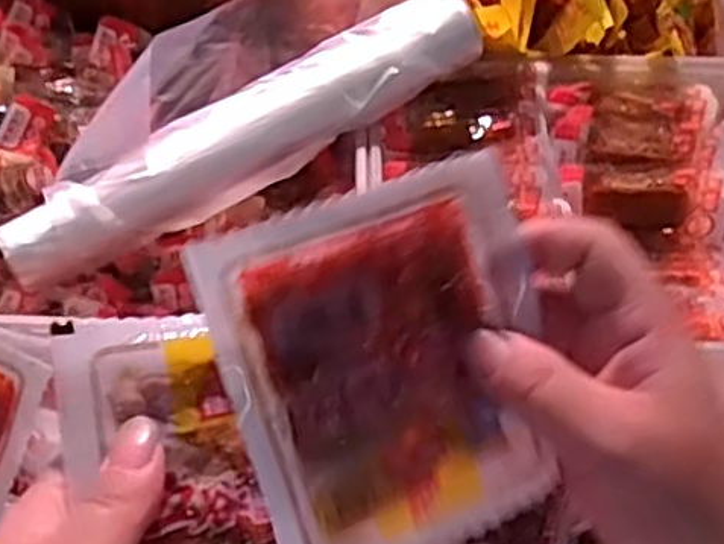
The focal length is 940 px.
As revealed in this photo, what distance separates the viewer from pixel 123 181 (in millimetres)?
586

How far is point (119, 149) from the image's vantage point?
592 mm

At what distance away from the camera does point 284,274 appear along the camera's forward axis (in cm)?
26.1

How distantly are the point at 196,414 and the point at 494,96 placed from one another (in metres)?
0.503

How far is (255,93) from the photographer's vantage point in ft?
1.998

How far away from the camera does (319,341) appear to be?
26.7 centimetres

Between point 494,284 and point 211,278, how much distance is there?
0.082 meters

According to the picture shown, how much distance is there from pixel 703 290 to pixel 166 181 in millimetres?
379

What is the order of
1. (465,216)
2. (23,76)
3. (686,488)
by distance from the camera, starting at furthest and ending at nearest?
1. (23,76)
2. (465,216)
3. (686,488)

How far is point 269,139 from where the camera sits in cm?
61.8

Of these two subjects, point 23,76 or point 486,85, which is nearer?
point 23,76

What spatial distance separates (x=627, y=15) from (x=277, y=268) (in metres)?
0.574

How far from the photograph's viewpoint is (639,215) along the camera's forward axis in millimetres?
693

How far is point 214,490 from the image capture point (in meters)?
0.279

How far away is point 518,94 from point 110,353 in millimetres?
508

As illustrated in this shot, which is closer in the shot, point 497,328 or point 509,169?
point 497,328

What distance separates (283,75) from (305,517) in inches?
15.82

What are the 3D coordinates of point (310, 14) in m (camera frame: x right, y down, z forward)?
(-0.039, -0.196, 0.713)

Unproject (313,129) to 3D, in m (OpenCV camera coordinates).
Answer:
(-0.033, -0.096, 0.631)

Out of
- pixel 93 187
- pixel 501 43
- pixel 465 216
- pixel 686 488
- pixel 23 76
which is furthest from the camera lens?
pixel 501 43

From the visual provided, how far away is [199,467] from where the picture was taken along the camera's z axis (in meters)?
0.280

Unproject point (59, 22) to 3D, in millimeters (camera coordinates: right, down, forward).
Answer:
(-216, -178, 672)

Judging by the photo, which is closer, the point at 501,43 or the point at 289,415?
the point at 289,415
